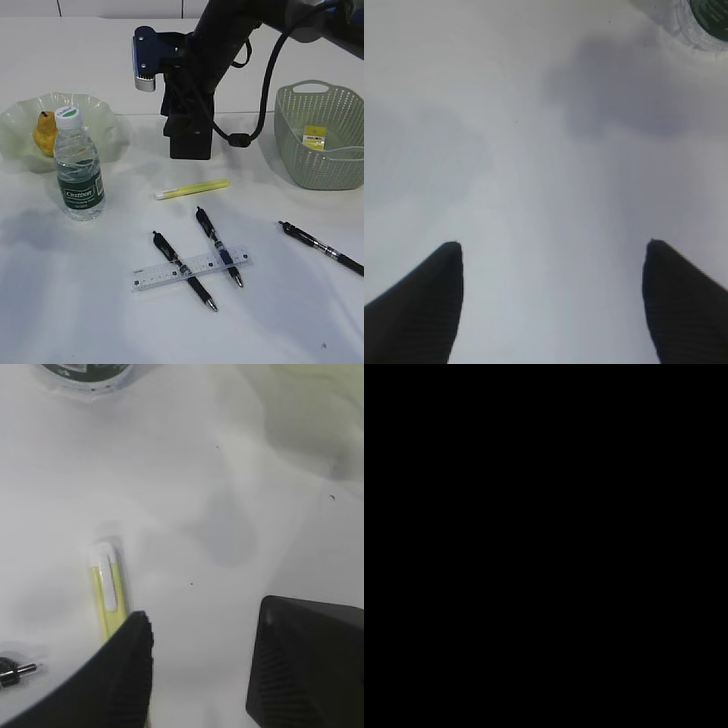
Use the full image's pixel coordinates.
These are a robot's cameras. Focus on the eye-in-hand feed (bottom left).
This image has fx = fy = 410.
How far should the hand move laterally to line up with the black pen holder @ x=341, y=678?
26 millimetres right

